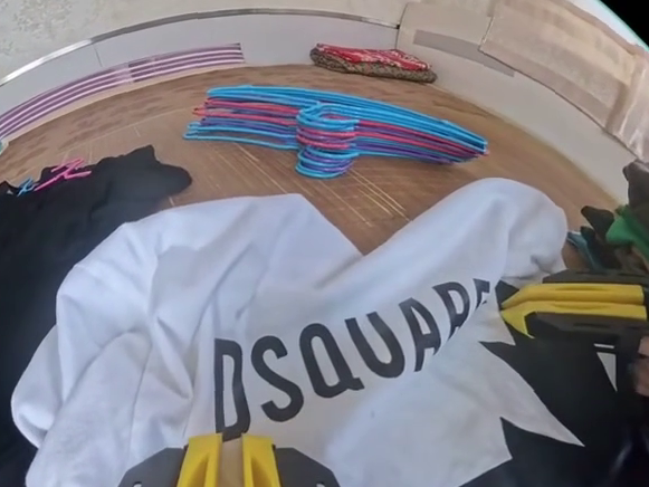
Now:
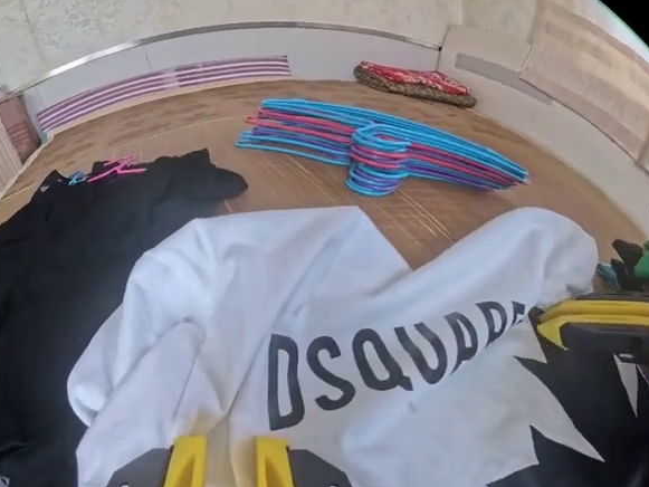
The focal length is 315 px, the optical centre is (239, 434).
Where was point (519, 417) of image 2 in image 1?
[488, 409]
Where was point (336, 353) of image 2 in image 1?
[283, 353]
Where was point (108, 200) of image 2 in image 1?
[51, 208]
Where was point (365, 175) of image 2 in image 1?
[314, 158]
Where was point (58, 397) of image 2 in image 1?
[7, 419]
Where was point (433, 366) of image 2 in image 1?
[389, 361]
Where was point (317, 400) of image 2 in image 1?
[264, 407]
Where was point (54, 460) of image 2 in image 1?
[8, 486]
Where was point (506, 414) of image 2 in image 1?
[473, 408]
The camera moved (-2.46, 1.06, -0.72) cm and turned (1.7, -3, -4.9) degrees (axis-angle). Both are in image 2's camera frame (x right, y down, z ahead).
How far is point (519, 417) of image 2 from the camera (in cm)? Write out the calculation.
Same point in image 1: (488, 409)
Lens distortion: too large to triangulate
Depth by eye ≈ 16.6 cm
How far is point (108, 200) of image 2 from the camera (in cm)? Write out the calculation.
Same point in image 1: (51, 208)
Lens distortion: too large to triangulate
Depth by eye ≈ 28.7 cm
